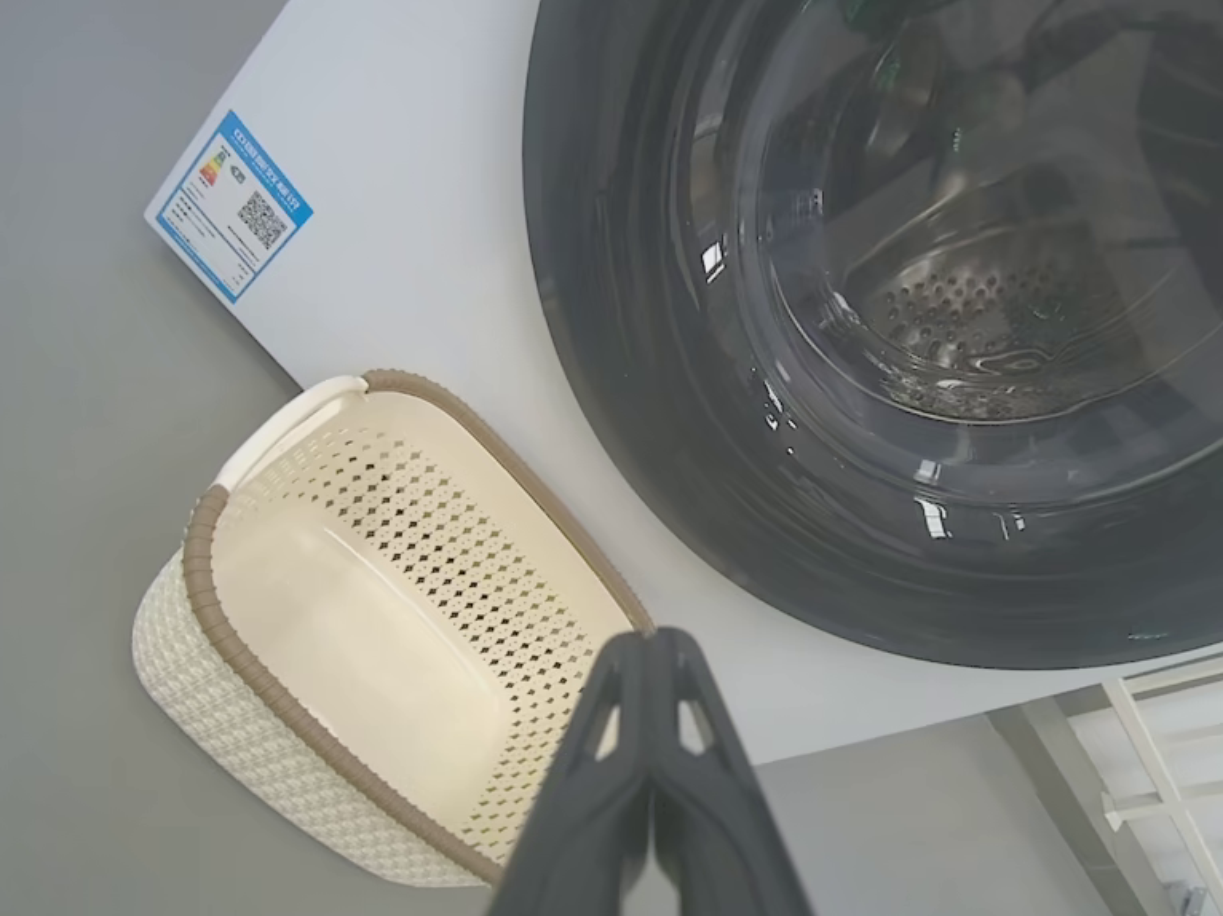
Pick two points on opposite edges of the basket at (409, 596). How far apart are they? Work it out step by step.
Actual size ≈ 23.6 cm
Edges: (270, 805), (507, 451)
Size in the image = √((507 − 270)² + (805 − 451)²) = 426 px
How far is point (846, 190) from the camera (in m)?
0.379
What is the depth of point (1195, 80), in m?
0.315
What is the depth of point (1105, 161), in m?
0.343
